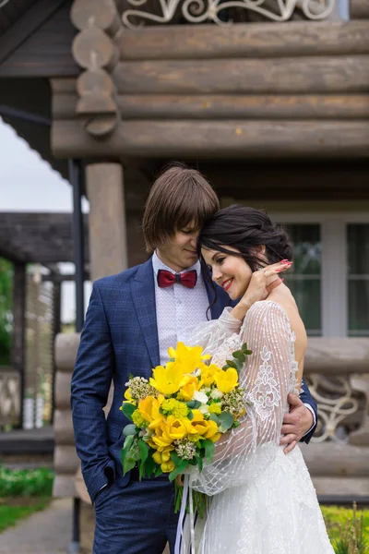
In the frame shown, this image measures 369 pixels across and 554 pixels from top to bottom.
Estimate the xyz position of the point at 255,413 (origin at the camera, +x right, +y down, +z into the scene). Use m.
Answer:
(0.21, 0.40, 2.45)

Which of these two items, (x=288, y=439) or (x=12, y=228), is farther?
(x=12, y=228)

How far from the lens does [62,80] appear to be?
19.9 feet

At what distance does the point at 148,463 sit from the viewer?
242cm

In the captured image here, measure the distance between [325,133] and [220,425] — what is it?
154 inches

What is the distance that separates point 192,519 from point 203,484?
0.17 metres

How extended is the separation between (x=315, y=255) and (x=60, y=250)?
600 cm

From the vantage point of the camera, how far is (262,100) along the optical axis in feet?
19.4

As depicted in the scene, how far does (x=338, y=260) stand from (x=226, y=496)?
5.85 meters

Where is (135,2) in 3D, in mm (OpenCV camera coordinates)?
(-355, -1977, 6000)

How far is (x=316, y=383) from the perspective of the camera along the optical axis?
588cm

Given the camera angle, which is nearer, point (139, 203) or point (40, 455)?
point (139, 203)

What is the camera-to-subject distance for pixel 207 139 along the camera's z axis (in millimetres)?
5879

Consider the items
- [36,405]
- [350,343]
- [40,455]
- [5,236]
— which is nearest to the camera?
[350,343]

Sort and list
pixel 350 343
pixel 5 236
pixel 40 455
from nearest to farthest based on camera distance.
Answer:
1. pixel 350 343
2. pixel 40 455
3. pixel 5 236

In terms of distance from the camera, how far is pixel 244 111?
5.90m

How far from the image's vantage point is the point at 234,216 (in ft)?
8.89

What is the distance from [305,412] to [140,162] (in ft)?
14.4

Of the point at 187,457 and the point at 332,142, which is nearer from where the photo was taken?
the point at 187,457

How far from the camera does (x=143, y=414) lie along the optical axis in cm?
235

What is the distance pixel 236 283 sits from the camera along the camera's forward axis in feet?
8.85

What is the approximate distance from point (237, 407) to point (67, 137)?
3.89 meters

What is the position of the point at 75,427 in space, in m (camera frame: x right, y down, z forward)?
(-0.38, 0.52, 2.90)
